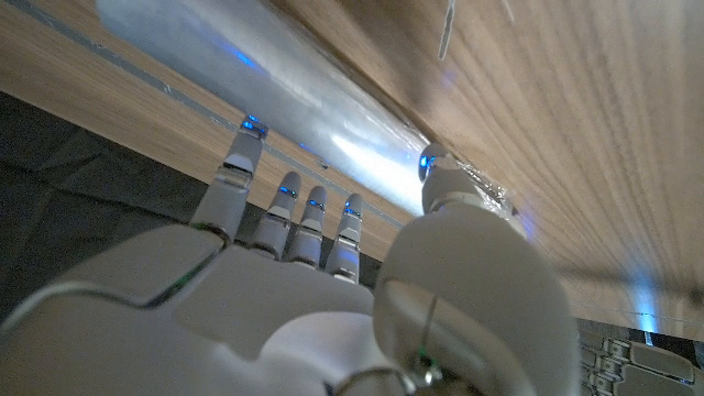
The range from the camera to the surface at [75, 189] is 412mm.
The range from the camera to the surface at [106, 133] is 349mm.
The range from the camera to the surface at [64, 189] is 406mm.
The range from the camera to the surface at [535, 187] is 191mm.
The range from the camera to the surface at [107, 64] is 199mm.
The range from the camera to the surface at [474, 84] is 126mm.
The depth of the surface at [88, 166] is 420mm.
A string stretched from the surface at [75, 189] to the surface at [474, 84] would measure 600mm.
